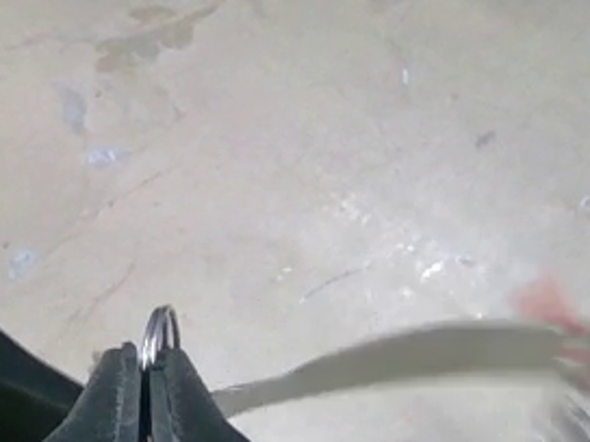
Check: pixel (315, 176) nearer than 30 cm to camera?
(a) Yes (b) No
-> (b) No
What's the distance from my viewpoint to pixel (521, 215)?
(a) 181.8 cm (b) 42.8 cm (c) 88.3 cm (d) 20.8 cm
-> (b) 42.8 cm
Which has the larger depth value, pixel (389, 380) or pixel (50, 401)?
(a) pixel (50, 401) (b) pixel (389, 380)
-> (b) pixel (389, 380)
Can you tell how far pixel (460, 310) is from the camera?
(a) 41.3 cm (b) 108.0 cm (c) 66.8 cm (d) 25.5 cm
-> (a) 41.3 cm
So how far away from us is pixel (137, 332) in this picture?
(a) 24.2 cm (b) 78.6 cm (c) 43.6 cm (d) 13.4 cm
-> (c) 43.6 cm
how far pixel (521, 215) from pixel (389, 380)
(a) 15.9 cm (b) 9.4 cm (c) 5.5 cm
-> (b) 9.4 cm
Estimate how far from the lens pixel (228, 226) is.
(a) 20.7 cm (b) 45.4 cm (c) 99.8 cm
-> (b) 45.4 cm
